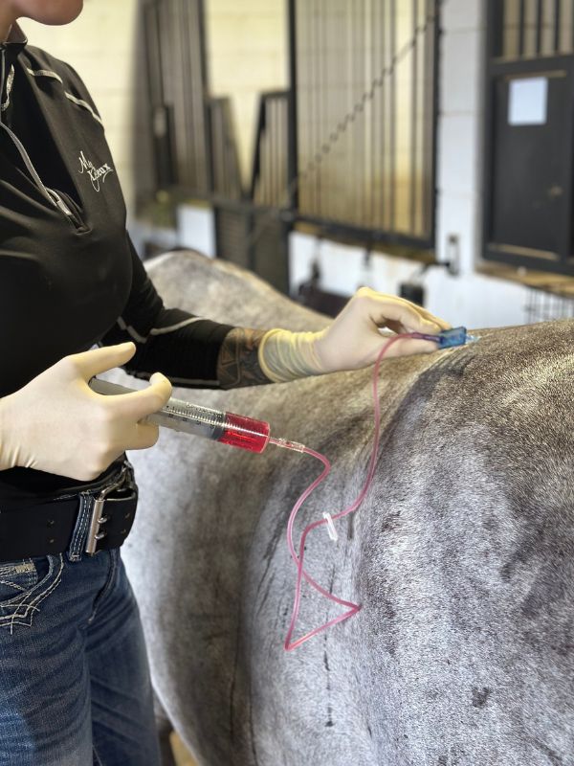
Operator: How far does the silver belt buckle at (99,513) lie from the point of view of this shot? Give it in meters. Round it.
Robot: roughly 1.22 meters
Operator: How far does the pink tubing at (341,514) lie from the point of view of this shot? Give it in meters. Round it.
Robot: roughly 1.22 meters
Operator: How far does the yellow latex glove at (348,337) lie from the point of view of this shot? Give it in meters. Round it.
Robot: roughly 1.29 meters
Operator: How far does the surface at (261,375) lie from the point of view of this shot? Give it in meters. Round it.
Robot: roughly 1.40 meters
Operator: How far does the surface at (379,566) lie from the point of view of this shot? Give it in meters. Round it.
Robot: roughly 1.14 meters
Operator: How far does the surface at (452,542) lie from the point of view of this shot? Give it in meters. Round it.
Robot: roughly 1.09 meters
